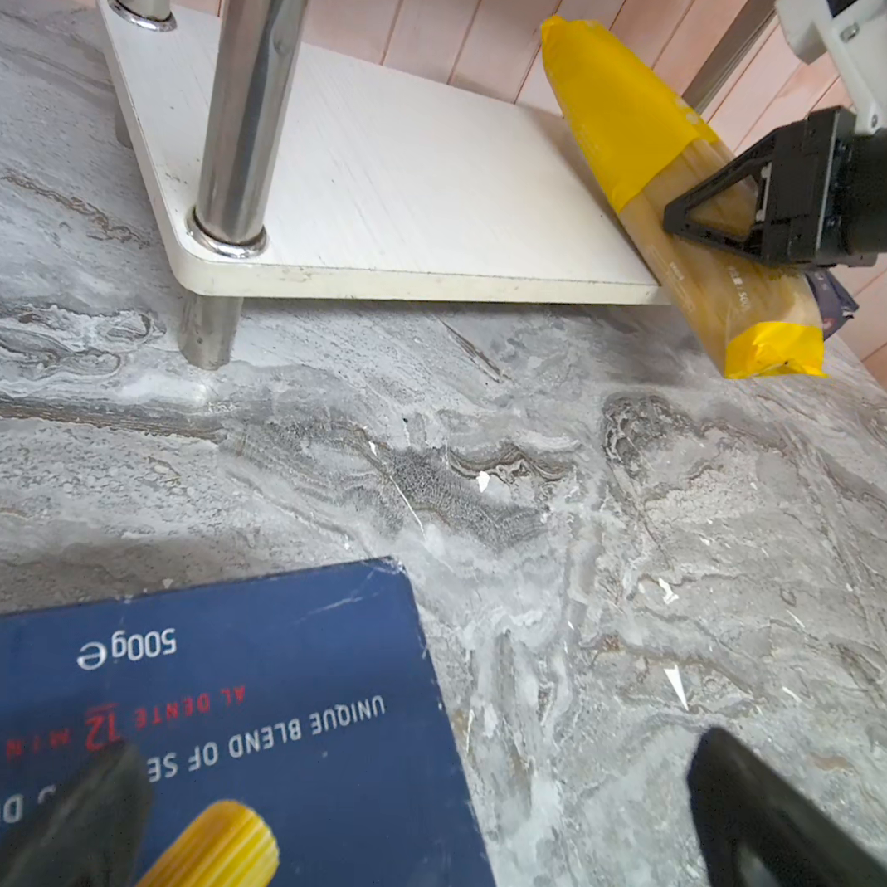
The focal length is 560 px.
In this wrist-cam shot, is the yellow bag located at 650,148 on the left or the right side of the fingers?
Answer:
Right
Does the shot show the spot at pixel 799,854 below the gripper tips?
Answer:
Yes
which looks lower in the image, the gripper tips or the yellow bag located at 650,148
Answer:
The gripper tips
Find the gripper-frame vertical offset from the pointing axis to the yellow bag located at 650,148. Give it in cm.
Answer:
8.7 cm up
